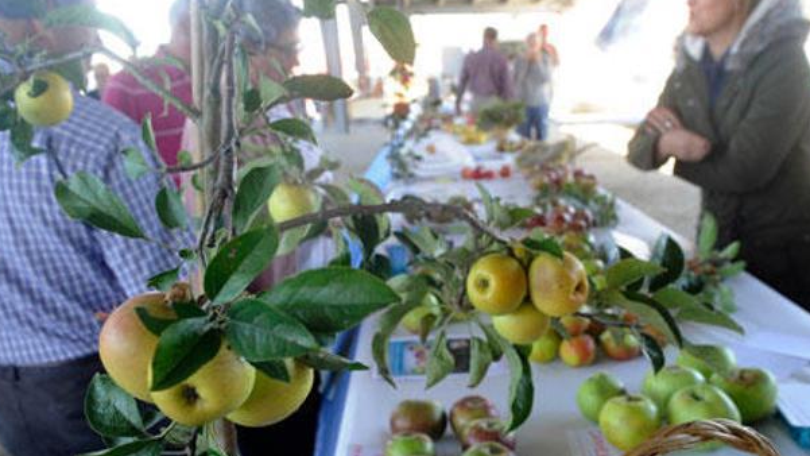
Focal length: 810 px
Question: How far is the person in dark jacket at (754, 128) from the yellow apple at (132, 343)? Report lengths in inches. Number only.
Answer: 64.6

Question: The length of the green apple at (208, 390) is what? Report lengths in inches. Number only.
Answer: 2.8

Question: Which one is closer up, the blue plaid shirt or the yellow apple at (132, 343)?
Answer: yellow apple

Question: Estimate how far from the lens the green apple at (208, 390) is. Report lengths in inches. Number only.
Answer: 22.0

